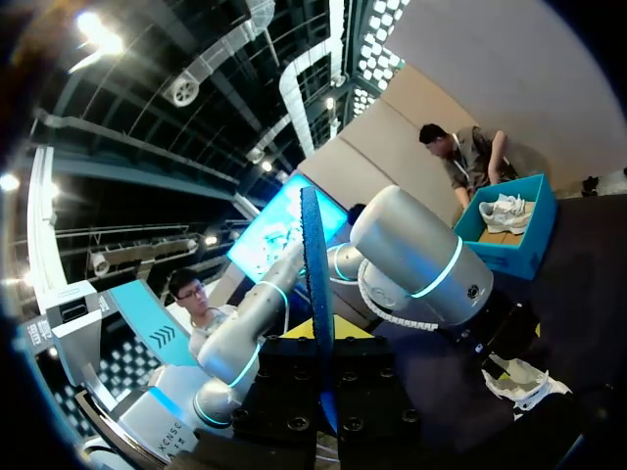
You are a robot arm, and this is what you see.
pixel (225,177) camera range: 5842 millimeters.
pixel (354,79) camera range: 4921 millimeters.
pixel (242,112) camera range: 4211 millimeters.
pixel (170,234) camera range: 5039 millimeters.
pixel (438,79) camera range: 991 millimeters.
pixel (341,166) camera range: 2032 millimeters.
